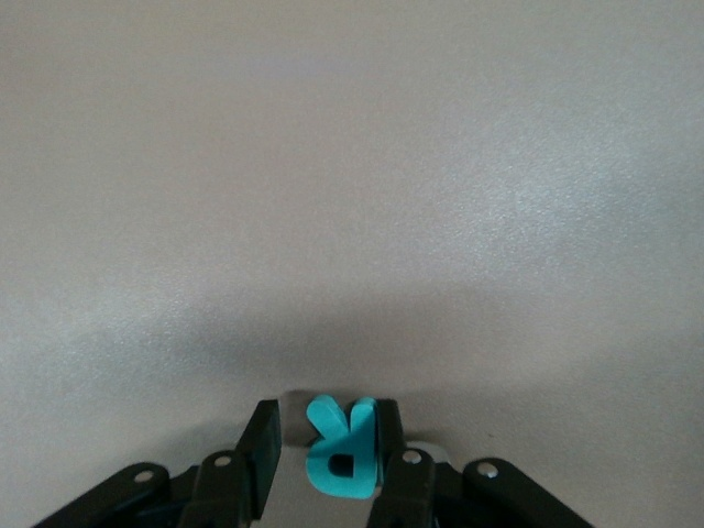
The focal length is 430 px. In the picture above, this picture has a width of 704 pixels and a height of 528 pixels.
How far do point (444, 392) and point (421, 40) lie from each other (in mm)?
132

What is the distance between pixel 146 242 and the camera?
0.174 meters

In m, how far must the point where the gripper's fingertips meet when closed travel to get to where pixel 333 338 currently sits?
0.032

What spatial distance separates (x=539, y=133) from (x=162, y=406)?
0.589 feet

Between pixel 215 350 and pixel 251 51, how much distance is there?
4.76 inches

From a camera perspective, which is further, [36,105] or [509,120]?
[36,105]

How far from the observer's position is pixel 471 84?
0.516 feet

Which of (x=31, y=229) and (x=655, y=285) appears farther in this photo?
(x=31, y=229)

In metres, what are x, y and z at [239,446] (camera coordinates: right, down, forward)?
(-0.034, 0.053, 0.125)

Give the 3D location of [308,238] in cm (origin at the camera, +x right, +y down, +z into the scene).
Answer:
(-1.8, -1.1, 16.4)

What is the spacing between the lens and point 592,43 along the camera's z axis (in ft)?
0.497

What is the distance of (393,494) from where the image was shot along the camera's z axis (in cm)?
9.5

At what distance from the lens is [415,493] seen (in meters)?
0.096

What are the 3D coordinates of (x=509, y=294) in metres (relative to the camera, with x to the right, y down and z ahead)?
(0.056, 0.010, 0.153)

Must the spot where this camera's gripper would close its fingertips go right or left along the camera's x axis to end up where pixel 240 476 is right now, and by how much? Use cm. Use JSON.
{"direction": "left", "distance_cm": 1.9}

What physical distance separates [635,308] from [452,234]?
6.8 centimetres

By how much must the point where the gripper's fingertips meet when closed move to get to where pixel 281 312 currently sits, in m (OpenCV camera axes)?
(-0.018, -0.041, 0.001)

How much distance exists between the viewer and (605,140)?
0.491 feet

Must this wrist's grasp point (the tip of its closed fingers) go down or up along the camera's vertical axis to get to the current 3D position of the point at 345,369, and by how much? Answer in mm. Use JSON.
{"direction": "up", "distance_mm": 21}

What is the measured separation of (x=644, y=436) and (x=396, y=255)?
0.346 feet

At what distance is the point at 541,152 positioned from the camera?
0.153 m

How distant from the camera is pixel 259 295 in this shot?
16.6 cm

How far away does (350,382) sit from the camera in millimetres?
160

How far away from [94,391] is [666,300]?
0.221 m
